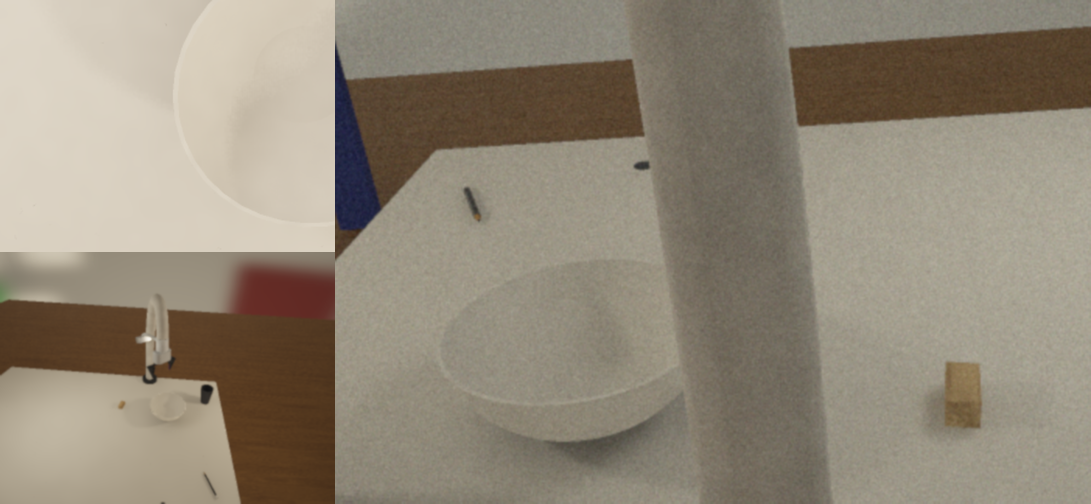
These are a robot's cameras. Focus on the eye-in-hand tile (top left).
Need to know the nearer one: the point at 17,84 or the point at 224,21.
Answer:
The point at 224,21.
Between the point at 130,80 and the point at 144,178, what's the distance? [millimeters]
Answer:
Roughly 80 millimetres.
Give me the depth of the point at 227,133. [millimeters]
Answer:
Roughly 373 millimetres.
What's the depth of the point at 96,166 in this frame? [millimeters]
Answer:
Roughly 417 millimetres.
How far from the camera would you say the point at 130,80 is? [millimeters]
Answer:
Roughly 389 millimetres.
distance camera the point at 13,251
[millimeters]
Answer:
Roughly 453 millimetres.
